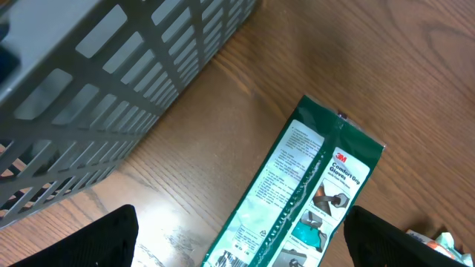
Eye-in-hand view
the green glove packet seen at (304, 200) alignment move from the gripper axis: right 8.7 centimeters; down 15.0 centimeters
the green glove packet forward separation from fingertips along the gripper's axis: 18.0 centimeters
